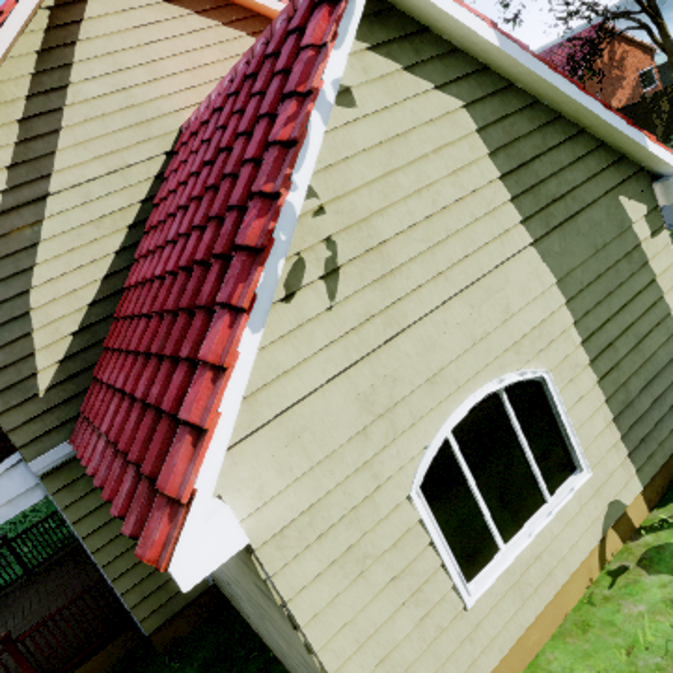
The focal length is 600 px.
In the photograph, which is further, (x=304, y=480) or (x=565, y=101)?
(x=565, y=101)

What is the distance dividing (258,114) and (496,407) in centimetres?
343

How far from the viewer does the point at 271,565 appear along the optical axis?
4585mm

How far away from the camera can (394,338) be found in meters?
5.10

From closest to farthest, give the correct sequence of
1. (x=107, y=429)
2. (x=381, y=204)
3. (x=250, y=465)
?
(x=250, y=465) → (x=381, y=204) → (x=107, y=429)

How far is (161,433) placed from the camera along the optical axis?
4690mm

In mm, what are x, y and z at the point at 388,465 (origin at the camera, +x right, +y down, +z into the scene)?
(462, 1067, 5047)

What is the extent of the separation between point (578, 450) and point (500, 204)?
2738 mm

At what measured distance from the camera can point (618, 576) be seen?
617 centimetres

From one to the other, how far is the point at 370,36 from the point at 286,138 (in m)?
1.38

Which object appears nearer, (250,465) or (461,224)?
(250,465)

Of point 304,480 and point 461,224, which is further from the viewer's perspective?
point 461,224

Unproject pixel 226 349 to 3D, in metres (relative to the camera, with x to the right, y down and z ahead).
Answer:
(-0.72, 0.08, 4.18)

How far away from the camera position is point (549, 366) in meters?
5.92

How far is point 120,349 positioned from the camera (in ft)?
24.9

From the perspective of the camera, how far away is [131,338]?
7159 mm

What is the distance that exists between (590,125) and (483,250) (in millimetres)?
2079

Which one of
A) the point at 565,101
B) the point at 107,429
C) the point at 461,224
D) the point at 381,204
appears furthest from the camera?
the point at 107,429

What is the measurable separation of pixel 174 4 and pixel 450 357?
24.0 feet

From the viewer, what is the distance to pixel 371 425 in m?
4.98

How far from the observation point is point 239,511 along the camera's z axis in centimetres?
447

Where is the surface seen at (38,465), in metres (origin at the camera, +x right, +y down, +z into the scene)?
(-3.81, 1.64, 8.42)

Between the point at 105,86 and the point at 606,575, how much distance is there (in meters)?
9.02
